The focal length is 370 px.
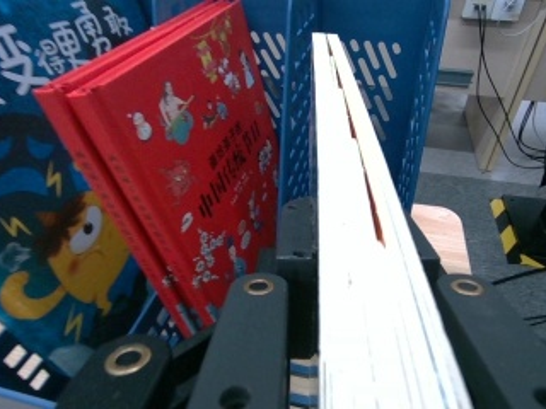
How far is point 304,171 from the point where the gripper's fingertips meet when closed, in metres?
0.201

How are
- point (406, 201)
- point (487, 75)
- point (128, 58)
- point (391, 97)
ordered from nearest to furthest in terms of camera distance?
point (128, 58) < point (406, 201) < point (391, 97) < point (487, 75)

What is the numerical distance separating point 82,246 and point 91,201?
0.103ft

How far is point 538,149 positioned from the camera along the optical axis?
149.3 centimetres

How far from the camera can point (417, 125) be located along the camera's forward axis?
240 mm

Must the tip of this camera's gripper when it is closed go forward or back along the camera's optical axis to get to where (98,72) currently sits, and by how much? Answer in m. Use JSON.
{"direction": "forward", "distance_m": 0.062}

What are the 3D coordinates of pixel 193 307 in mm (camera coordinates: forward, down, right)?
(248, 68, -51)

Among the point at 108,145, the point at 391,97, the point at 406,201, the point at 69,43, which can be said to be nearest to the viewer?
the point at 108,145

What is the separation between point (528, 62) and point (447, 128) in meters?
0.608

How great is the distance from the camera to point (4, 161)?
0.719 ft

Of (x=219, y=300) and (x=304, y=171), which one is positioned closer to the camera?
(x=219, y=300)

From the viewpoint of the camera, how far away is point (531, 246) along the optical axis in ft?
3.747

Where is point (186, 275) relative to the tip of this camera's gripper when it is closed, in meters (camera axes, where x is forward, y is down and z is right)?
(0.108, 0.034, -0.068)

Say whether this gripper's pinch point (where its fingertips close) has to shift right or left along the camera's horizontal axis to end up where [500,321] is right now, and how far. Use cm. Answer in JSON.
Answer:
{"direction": "right", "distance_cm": 1.9}

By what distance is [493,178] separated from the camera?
4.841 feet

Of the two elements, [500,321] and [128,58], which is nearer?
[500,321]

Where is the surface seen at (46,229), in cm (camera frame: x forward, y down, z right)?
(24.3, 1.5, -14.0)

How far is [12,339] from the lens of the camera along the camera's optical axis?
264 millimetres

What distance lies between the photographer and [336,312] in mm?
62

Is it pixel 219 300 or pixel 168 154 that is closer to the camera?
pixel 168 154

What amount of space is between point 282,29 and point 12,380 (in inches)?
12.37

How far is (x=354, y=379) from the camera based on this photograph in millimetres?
52

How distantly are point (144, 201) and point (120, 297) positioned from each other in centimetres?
14.7

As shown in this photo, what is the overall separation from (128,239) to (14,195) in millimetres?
77

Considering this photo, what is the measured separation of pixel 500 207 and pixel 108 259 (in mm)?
1421

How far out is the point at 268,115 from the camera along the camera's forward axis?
0.332 meters

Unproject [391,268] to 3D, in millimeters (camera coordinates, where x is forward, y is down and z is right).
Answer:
(69, 12, 23)
